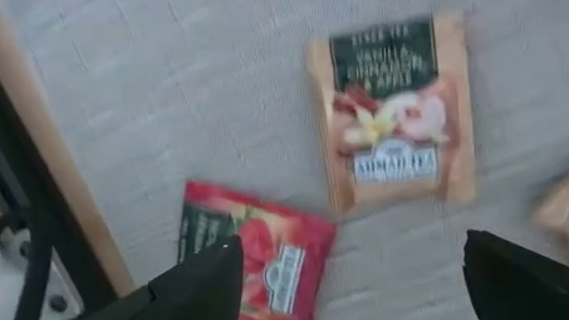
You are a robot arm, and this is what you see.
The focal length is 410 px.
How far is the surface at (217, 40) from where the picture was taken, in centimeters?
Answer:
It's roughly 19.1 centimeters from the lens.
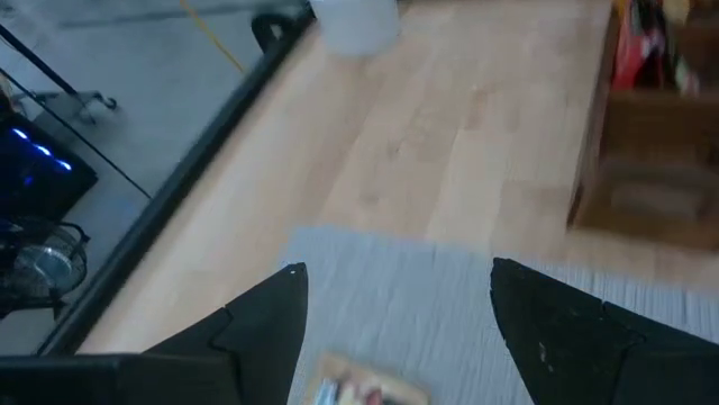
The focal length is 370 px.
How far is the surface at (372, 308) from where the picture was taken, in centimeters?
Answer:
It's roughly 24.7 centimeters from the lens.
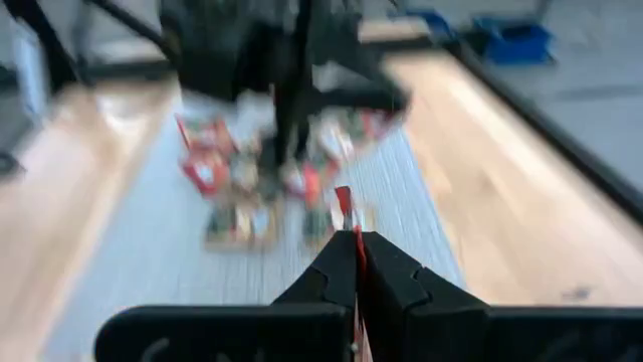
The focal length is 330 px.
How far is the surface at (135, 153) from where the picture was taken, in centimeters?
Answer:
It's roughly 44.1 centimeters from the lens.
